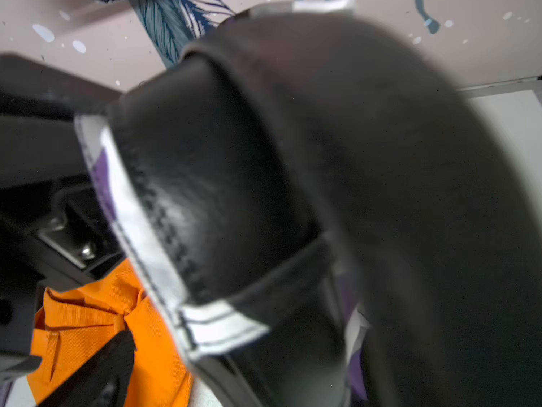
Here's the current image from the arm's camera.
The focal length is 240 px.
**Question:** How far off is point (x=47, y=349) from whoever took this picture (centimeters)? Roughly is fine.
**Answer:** 28cm

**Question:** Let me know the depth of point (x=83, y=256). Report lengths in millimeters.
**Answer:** 84mm

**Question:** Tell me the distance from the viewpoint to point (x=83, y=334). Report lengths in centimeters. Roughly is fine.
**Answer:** 30cm

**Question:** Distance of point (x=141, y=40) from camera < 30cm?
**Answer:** no

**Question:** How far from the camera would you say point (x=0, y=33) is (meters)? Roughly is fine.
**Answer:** 0.42m

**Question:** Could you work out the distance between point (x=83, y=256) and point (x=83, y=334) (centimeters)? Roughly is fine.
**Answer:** 32cm

